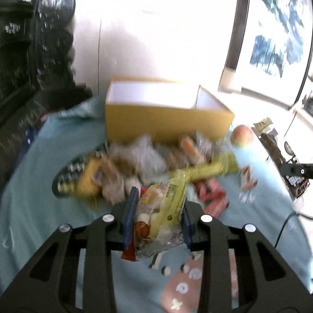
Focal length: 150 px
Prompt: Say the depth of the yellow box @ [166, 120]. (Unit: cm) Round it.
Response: From the lens, the yellow box @ [166, 120] is about 32 centimetres away.

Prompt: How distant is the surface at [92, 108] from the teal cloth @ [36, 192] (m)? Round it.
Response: A straight line from the teal cloth @ [36, 192] to the surface at [92, 108] would be 0.28 metres long.

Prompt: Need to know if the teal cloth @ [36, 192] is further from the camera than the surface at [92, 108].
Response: No.

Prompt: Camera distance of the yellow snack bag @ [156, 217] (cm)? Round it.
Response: Looking through the camera, the yellow snack bag @ [156, 217] is about 9 centimetres away.

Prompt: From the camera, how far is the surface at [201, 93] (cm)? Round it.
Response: The surface at [201, 93] lies at roughly 49 centimetres from the camera.

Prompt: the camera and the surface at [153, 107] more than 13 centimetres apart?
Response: Yes.

